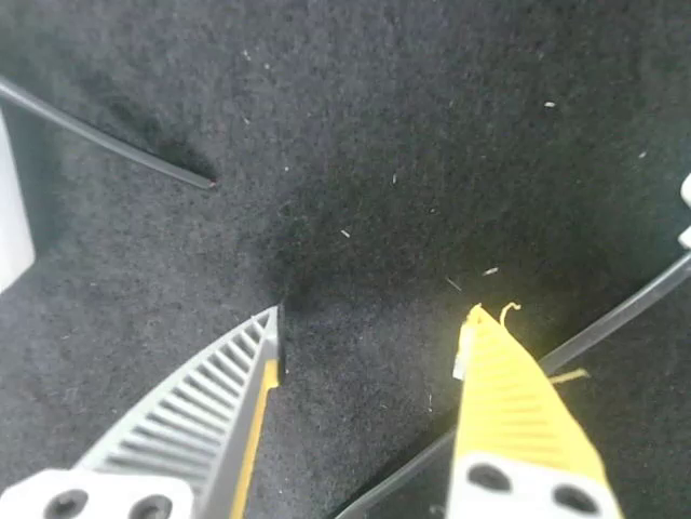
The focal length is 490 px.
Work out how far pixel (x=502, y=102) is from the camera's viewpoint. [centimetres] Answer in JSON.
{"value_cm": 11.3}
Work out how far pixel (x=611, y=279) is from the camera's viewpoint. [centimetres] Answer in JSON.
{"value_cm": 12.8}
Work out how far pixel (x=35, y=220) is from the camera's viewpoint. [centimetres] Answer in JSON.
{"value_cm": 11.9}
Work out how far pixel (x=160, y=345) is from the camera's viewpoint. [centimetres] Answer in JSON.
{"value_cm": 13.1}
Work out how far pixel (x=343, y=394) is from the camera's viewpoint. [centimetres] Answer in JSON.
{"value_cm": 13.8}
